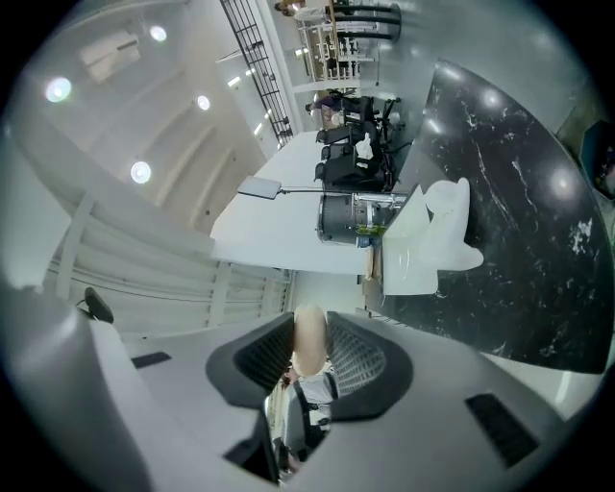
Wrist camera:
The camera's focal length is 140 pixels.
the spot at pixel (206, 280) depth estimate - 1.981 m
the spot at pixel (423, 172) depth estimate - 0.315 m
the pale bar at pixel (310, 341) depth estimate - 0.096 m
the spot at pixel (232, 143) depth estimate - 5.583 m
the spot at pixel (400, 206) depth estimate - 0.516 m
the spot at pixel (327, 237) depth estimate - 1.895 m
